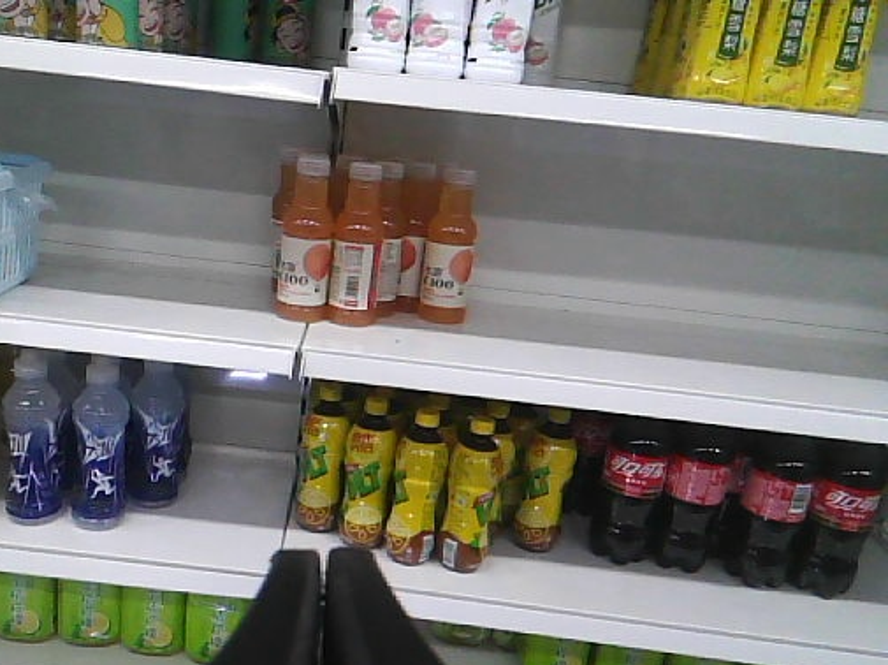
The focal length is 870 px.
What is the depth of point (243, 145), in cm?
125.8
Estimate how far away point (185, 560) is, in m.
1.104
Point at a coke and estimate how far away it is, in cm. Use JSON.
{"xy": [635, 461], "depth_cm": 114.4}
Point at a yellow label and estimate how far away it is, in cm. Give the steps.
Location: (788, 25)
Opposite edges: (755, 46), (808, 57)
Span in the image = sqrt((808 - 755)**2 + (57 - 46)**2) = 54 px
True span ~ 5.6 cm
Depth = focal length * true span / span in the image = 870 * 5.6 / 54 = 90.2 cm
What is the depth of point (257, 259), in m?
1.303
